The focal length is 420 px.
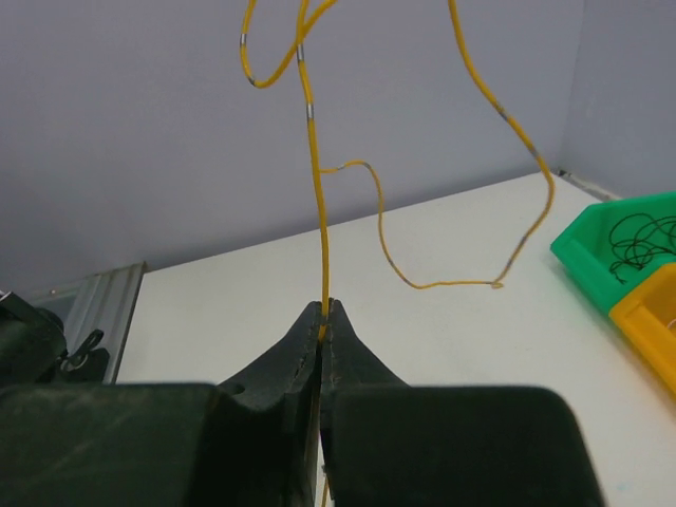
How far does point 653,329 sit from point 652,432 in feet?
0.29

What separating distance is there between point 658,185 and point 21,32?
2.742ft

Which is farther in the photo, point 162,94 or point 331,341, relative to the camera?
point 162,94

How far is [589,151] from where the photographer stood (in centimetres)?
68.2

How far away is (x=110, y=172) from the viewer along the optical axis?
1.907 feet

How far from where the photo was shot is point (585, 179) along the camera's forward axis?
708 millimetres

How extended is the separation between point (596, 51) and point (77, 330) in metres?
0.84

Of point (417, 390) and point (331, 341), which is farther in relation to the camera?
point (331, 341)

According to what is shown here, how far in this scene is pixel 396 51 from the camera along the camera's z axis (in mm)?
586

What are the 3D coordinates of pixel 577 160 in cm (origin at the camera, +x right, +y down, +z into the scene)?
(41.0, -16.7, 71.5)

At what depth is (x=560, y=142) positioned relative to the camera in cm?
72.9

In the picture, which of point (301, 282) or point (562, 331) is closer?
point (562, 331)

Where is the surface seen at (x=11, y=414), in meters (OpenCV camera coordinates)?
(-0.026, 0.013, 0.033)

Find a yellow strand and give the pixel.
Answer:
(320,211)

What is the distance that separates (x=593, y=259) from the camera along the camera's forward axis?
44.7 cm

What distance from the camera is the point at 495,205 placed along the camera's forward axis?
65.5cm

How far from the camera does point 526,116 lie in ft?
2.26

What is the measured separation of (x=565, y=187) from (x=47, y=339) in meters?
0.72
